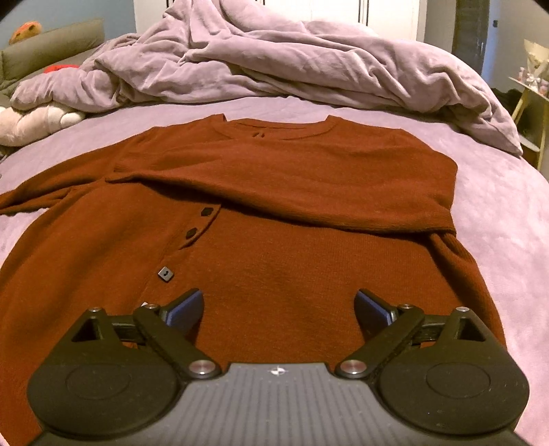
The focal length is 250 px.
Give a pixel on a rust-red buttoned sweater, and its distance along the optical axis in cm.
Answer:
[275,247], 17.8 cm

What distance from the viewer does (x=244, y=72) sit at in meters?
0.516

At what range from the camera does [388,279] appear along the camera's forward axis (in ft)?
0.498

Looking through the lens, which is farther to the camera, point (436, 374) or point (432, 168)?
point (432, 168)

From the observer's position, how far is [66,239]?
6.95 inches

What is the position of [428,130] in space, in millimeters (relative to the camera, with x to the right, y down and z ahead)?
(268, -178, 374)

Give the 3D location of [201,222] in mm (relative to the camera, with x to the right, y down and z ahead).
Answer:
(-61, -6, 201)

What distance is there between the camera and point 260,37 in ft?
1.837

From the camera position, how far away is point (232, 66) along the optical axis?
1.672 feet

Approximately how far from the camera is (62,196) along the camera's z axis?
255 millimetres

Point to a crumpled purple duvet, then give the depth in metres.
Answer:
(275, 61), 0.463 metres

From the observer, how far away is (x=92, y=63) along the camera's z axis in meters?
0.538

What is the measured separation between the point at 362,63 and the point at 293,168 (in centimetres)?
35.2

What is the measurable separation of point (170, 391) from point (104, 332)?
0.123 ft

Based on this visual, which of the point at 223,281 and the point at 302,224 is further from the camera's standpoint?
the point at 302,224

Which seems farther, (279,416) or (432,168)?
(432,168)

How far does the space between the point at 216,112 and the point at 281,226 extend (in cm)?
37.0

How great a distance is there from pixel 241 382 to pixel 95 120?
0.815 metres

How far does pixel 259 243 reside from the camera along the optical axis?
182 mm
